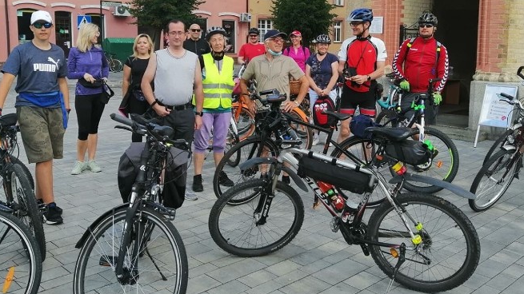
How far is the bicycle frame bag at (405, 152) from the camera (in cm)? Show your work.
Edges: (386, 145), (431, 157)
Physical size ≈ 34.7 cm
Size in pixels = √((431 - 386)² + (157 - 145)²) = 47 px
Focal length ≈ 540 px
Depth = focal length × physical size / size in pixels = 540 × 34.7 / 47 = 398.7 cm
